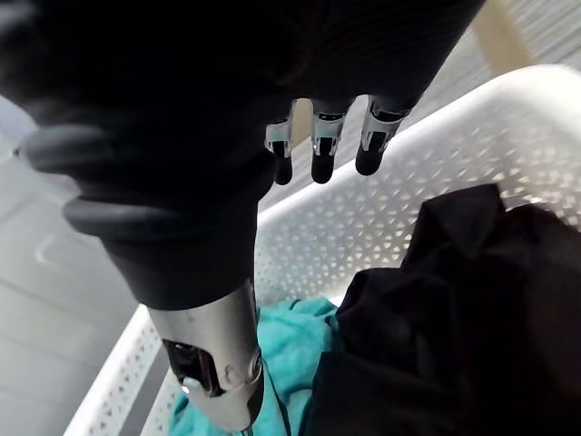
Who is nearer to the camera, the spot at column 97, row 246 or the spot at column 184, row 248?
the spot at column 184, row 248
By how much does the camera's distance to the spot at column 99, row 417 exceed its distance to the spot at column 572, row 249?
10.8 cm
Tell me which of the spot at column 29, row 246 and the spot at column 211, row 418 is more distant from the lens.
the spot at column 29, row 246
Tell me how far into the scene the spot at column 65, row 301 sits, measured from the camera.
34.3 cm
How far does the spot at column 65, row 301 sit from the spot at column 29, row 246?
8.2 cm
